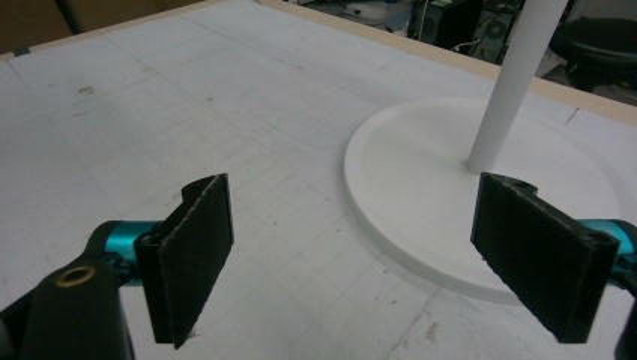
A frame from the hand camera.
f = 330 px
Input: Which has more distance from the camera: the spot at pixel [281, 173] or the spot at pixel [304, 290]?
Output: the spot at pixel [281, 173]
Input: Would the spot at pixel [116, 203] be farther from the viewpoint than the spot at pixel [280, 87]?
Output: no
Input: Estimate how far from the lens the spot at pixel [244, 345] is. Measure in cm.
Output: approximately 17.1 centimeters
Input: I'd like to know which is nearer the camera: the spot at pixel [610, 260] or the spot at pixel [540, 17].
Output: the spot at pixel [610, 260]
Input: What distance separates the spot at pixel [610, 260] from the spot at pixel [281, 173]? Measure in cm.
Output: approximately 22.2 centimeters
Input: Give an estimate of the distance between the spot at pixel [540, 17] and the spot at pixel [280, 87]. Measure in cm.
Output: approximately 25.8 centimeters
